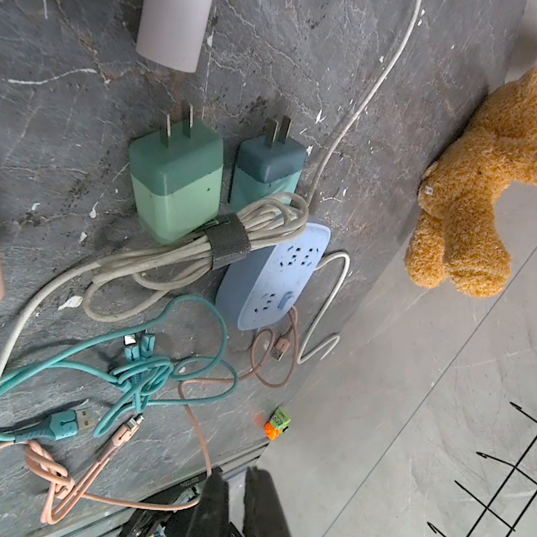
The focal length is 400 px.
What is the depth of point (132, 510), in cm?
45.4
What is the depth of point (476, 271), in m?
0.503
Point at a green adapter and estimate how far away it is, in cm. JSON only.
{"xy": [175, 159], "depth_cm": 18.0}
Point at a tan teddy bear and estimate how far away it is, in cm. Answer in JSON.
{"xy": [499, 154], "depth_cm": 53.0}
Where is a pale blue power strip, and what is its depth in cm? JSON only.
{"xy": [266, 279], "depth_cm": 30.4}
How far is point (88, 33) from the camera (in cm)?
14.9
